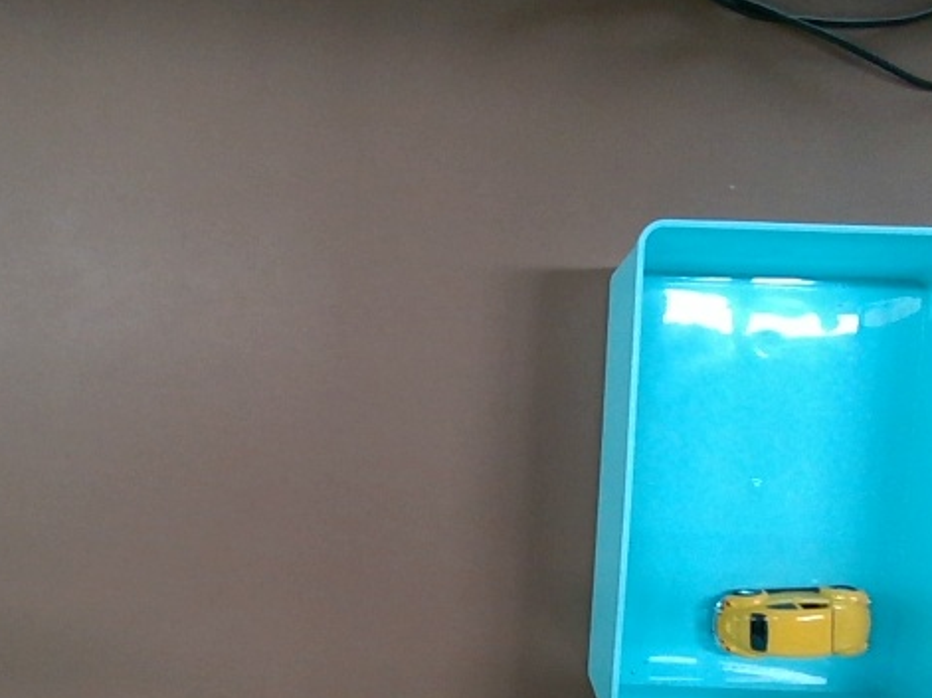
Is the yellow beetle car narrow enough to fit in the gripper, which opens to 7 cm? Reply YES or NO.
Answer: YES
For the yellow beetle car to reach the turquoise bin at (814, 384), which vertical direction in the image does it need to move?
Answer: up
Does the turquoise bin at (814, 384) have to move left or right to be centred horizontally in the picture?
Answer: left
